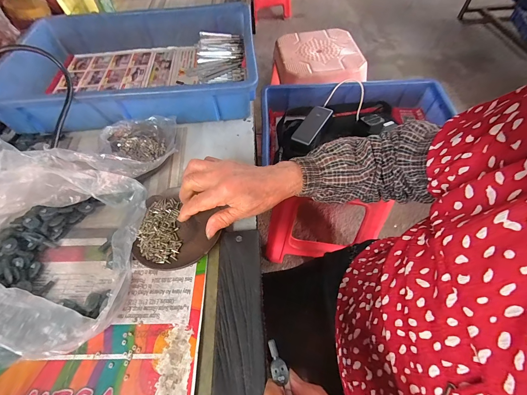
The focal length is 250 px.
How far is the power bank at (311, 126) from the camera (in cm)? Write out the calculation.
Edge pixels: (325, 107), (298, 143)
Actual size ≈ 10.5 cm
Apparent size = sqrt((325 - 298)^2 + (143 - 107)^2) = 45 px
Depth = focal length * actual size / apparent size = 250 * 10.5 / 45 = 58.3 cm
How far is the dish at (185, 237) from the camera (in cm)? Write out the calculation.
Edge pixels: (177, 188), (152, 268)
Actual size ≈ 10.7 cm
Apparent size = sqrt((177 - 152)^2 + (268 - 188)^2) = 84 px
Depth = focal length * actual size / apparent size = 250 * 10.7 / 84 = 31.8 cm
